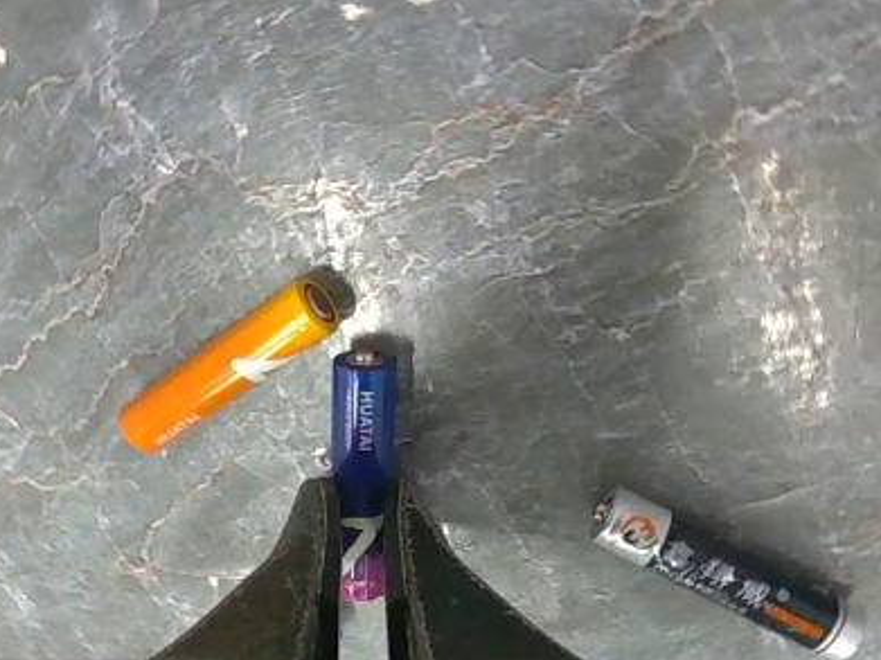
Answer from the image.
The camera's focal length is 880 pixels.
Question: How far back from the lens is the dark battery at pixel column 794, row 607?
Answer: 0.132 metres

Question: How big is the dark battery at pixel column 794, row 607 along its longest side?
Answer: 0.044 metres

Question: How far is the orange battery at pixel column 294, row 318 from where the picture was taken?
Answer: 0.136 metres

